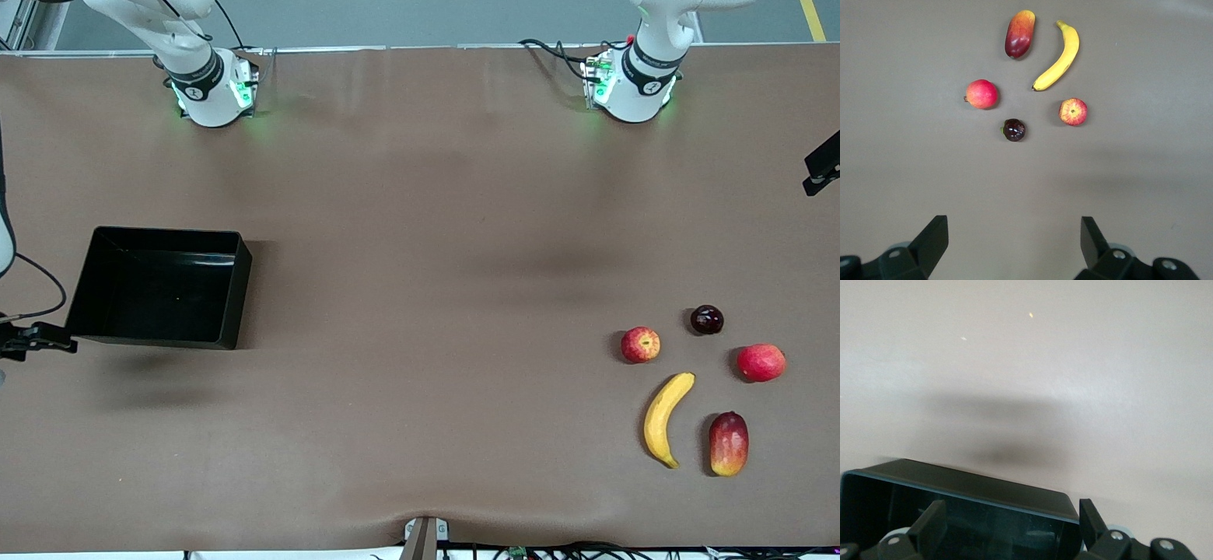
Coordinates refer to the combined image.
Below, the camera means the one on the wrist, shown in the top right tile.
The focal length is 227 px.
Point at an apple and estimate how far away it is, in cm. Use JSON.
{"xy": [1073, 111], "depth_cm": 55.6}
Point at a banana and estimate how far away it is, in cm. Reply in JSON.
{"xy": [1066, 59], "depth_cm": 57.0}
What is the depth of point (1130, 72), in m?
0.600
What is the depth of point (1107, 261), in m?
0.100
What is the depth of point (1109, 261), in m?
0.099
